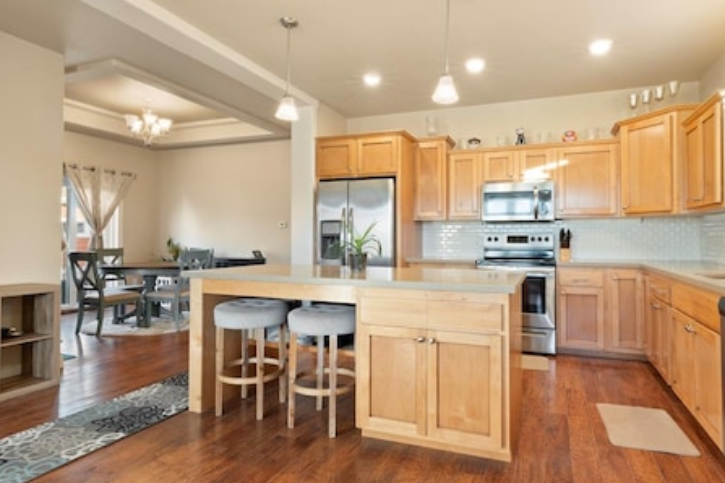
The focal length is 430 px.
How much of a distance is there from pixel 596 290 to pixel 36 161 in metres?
5.03

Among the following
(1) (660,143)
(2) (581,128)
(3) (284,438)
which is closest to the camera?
(3) (284,438)

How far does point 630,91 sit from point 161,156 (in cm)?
728

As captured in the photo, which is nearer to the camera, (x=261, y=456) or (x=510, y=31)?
(x=261, y=456)

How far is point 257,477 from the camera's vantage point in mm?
2089

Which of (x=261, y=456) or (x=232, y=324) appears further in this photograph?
(x=232, y=324)

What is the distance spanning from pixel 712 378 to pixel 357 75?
3.63 meters

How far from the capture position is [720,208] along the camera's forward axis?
2964 mm

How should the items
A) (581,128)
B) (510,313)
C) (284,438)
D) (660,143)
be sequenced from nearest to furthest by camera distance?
(510,313)
(284,438)
(660,143)
(581,128)

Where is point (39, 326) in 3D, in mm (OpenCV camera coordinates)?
(-2493, 665, 3590)

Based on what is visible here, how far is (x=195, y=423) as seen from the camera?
2.73m

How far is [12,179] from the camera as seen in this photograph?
142 inches

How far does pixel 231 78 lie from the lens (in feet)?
13.7

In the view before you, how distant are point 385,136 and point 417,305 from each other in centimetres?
280

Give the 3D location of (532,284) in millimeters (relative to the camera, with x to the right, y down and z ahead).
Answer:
(1696, 425, 4109)

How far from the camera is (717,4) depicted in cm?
271

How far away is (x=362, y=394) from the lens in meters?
2.42

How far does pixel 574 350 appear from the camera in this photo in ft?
13.3

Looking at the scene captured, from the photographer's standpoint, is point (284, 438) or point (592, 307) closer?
point (284, 438)

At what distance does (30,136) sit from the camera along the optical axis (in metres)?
3.71

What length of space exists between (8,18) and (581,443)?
15.3 feet

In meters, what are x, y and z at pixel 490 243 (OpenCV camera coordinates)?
(1.48, 0.03, 4.79)

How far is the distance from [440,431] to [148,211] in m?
7.05
